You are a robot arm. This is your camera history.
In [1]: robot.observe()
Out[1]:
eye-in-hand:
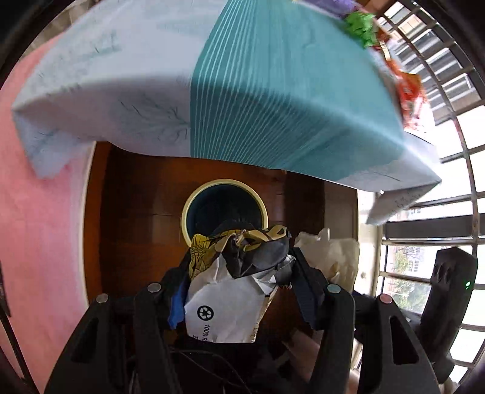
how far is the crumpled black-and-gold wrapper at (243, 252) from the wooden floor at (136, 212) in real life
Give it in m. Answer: 0.734 metres
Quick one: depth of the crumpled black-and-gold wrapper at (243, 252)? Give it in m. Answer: 0.087 metres
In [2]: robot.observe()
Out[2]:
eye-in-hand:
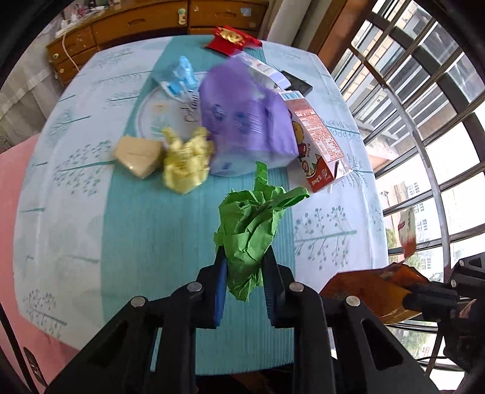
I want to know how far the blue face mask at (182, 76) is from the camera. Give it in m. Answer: 0.212 metres
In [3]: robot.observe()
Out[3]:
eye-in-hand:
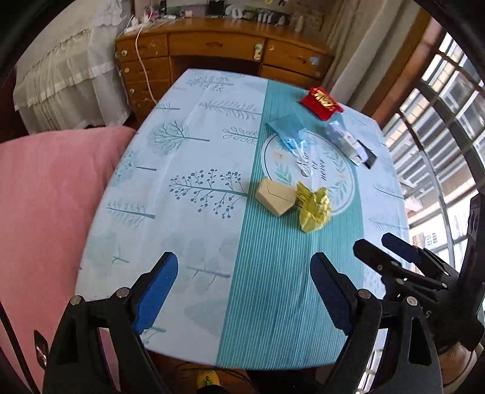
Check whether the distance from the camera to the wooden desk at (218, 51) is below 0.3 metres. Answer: no
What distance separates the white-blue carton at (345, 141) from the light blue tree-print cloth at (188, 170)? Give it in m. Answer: 0.325 metres
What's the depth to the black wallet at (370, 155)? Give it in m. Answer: 0.372 metres
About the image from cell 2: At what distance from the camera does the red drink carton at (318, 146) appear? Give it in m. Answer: 0.193 metres
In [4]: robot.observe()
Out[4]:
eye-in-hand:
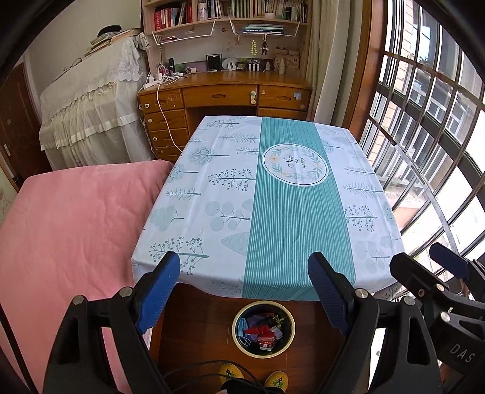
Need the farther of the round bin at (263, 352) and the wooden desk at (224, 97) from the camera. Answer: the wooden desk
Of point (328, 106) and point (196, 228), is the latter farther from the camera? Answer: no
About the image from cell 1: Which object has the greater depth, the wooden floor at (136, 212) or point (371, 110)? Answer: the wooden floor at (136, 212)
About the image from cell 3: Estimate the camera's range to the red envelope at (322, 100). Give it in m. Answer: 0.387 metres
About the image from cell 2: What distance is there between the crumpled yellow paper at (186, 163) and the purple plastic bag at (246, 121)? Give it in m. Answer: 0.072 metres
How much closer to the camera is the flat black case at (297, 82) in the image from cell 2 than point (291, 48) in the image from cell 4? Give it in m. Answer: 0.749 metres
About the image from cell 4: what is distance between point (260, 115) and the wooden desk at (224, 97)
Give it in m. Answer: 0.259 metres
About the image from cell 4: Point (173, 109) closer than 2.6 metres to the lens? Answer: yes
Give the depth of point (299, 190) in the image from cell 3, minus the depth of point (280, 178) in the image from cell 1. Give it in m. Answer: -0.551 metres
